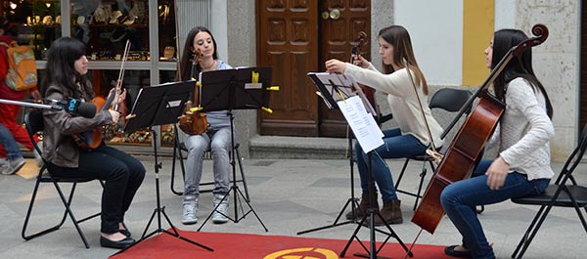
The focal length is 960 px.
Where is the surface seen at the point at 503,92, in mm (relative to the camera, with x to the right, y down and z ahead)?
(1262, -224, 5781)

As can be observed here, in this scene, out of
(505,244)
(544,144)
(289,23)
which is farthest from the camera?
(289,23)

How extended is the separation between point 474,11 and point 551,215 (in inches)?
112

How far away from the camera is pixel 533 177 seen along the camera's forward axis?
571 centimetres

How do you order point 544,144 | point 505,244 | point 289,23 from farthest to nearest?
point 289,23, point 505,244, point 544,144

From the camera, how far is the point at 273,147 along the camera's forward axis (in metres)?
10.6

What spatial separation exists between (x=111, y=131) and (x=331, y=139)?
4254 mm

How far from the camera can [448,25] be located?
9.73 m

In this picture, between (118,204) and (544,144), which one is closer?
(544,144)

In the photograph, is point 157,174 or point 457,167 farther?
point 157,174

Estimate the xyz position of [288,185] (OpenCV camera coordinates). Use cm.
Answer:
(-5, 52, 904)

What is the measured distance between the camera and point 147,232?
7.30m

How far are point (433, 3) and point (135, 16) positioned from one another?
11.2ft

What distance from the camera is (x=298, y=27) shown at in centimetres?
1063

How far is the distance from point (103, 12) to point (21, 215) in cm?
373

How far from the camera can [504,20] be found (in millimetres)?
9547

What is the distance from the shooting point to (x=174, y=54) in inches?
422

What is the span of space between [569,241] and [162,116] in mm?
2998

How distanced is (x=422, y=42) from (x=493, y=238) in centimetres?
347

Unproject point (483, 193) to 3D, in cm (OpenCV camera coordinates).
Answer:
(113, 38, 570)

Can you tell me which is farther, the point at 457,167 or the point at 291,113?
the point at 291,113

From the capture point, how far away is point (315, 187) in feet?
29.1

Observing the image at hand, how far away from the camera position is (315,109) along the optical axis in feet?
35.2
